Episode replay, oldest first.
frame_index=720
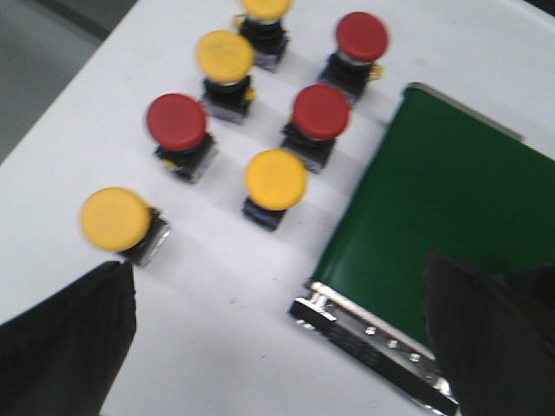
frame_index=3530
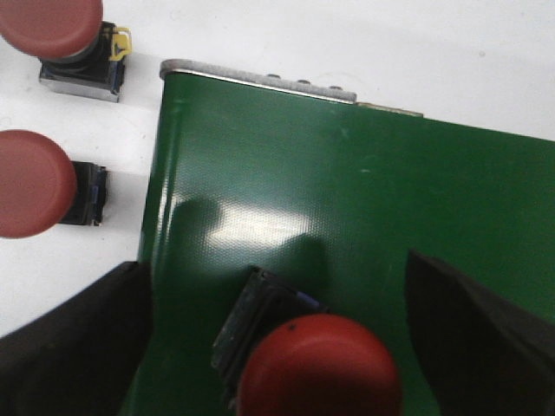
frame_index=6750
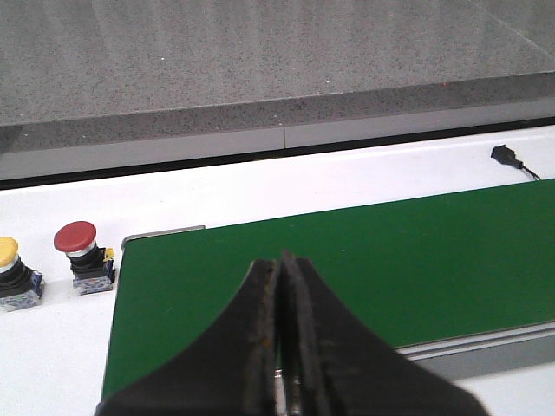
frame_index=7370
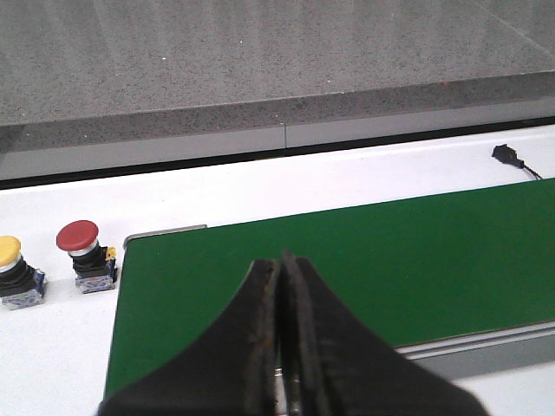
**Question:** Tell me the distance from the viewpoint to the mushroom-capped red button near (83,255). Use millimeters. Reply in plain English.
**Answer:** Approximately 412 mm.

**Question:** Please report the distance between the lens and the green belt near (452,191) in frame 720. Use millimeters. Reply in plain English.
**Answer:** Approximately 269 mm.

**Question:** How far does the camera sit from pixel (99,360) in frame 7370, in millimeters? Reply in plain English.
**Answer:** Estimated at 391 mm.

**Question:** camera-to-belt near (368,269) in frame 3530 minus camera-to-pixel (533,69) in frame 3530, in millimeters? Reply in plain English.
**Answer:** Something like -107 mm.

